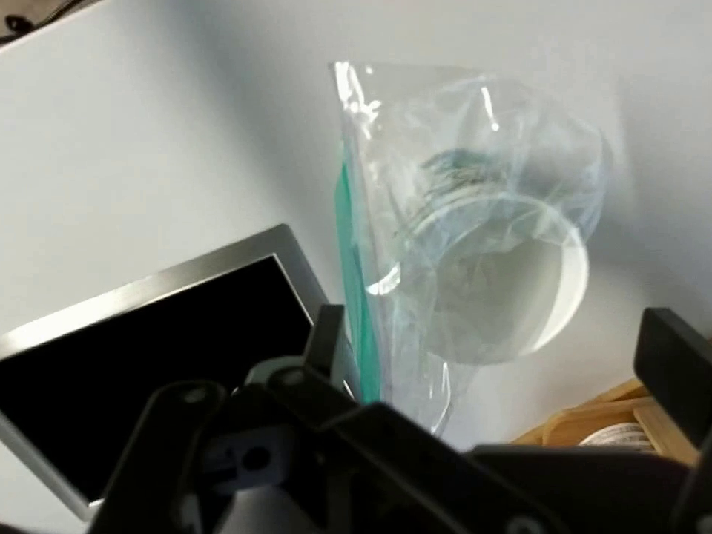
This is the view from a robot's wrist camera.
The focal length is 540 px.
i need the depth for pixel (103, 53)
Round it. Spell it out. -> Thirty-one centimetres.
Check whether pixel (270, 445) lies at a greater depth than pixel (603, 139). (yes/no) -> No.
Estimate the true distance between pixel (581, 357) and pixel (592, 176). Round it. Spell it out. -> Fifteen centimetres.
Not the pixel distance, the real one: how far is pixel (270, 445) from pixel (103, 53)? Round it. Spell it out. -> Twenty-eight centimetres.
quick check: pixel (506, 429) or pixel (592, 176) closer to cam? -> Pixel (592, 176).
Give the depth of pixel (61, 170) relative to the camera. Round it. Spell it out. -> Thirty-five centimetres.
